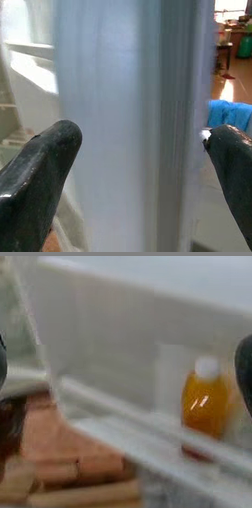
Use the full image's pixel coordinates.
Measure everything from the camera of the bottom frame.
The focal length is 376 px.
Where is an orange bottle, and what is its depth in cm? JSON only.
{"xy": [206, 402], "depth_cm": 45.7}
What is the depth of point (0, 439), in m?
0.94
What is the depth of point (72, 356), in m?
0.57
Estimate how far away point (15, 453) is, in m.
0.92
